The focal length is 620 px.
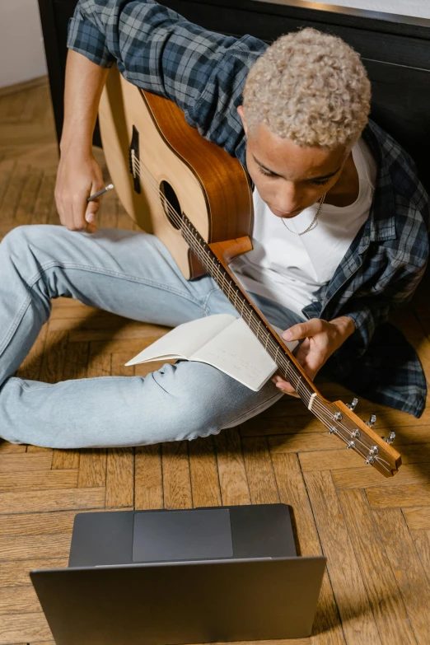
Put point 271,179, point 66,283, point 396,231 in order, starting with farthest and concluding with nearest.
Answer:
point 66,283 → point 396,231 → point 271,179

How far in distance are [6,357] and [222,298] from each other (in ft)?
1.47

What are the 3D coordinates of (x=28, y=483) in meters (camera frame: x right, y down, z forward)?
(-0.36, 0.31, 1.21)

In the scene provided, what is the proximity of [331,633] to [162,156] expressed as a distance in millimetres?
939

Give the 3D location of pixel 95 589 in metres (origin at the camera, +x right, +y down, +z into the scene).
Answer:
(-0.16, 0.37, 0.85)

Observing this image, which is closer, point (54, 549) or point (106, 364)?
point (54, 549)

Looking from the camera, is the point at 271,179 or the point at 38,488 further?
the point at 38,488

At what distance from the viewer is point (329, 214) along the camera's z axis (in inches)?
44.0

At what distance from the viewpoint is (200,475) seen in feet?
4.05

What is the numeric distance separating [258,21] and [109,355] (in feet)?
2.76

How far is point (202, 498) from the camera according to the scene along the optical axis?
3.92ft

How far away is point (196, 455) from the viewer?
1.27m

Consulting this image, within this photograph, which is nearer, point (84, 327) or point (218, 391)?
point (218, 391)

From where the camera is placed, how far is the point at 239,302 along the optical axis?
1.10 metres

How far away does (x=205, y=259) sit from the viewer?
3.93 feet

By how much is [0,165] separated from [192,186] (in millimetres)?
1203

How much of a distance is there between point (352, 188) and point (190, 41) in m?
0.44

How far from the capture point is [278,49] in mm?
864

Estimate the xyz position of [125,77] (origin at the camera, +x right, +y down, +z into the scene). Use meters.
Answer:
(-0.19, -0.52, 1.31)

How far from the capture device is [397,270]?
116 centimetres

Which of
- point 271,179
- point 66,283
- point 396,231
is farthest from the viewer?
point 66,283

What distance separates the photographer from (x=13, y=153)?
2.20 metres

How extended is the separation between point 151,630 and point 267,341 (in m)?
0.49
